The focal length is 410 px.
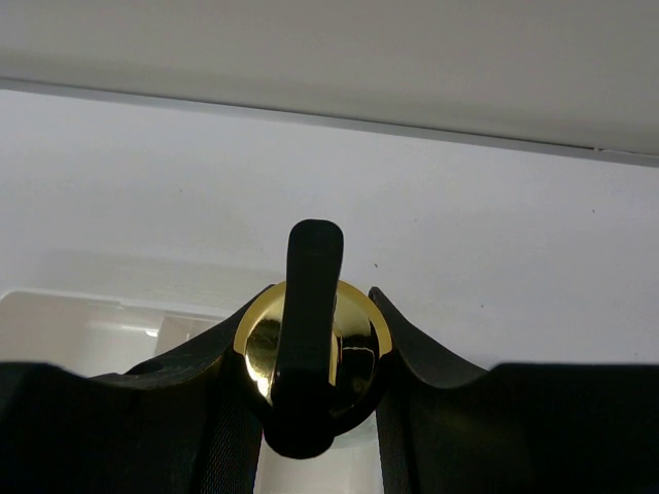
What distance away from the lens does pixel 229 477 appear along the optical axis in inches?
3.27

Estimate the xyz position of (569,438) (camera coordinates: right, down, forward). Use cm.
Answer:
(1.8, 1.5, 3.1)

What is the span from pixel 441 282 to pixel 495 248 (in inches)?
2.73

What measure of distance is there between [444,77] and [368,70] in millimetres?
76

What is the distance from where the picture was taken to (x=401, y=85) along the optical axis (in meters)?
0.420

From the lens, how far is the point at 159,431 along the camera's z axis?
5.5 cm

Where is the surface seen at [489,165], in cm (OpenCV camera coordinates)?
(16.7, -8.8, 44.7)

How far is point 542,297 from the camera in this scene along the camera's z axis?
39.4 centimetres

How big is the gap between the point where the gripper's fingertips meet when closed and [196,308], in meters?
0.269

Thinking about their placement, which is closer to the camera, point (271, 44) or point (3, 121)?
point (271, 44)

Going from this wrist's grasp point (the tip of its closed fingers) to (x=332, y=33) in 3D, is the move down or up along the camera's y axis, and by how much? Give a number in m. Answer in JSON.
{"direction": "up", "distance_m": 0.211}

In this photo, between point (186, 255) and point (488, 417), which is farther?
point (186, 255)

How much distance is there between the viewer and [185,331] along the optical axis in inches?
13.66

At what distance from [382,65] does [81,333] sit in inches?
15.19

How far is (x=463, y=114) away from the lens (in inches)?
17.75

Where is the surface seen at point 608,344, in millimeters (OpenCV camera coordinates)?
(255, 95, 378)

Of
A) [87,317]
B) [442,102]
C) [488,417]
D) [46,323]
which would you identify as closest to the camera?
[488,417]

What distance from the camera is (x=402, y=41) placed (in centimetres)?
36.5

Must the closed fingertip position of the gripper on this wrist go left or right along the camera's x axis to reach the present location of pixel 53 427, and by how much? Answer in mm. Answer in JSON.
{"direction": "left", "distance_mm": 21}

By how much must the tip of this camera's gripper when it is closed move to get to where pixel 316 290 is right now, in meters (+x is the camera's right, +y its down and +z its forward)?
(0.001, -0.008, -0.055)

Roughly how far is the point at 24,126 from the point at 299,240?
20.45 inches

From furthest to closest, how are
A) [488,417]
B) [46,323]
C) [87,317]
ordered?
[87,317], [46,323], [488,417]

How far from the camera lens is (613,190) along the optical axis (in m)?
0.437

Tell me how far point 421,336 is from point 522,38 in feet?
1.127

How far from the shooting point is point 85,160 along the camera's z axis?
1.464 ft

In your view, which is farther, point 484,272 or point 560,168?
point 560,168

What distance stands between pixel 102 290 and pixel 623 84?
1.767 ft
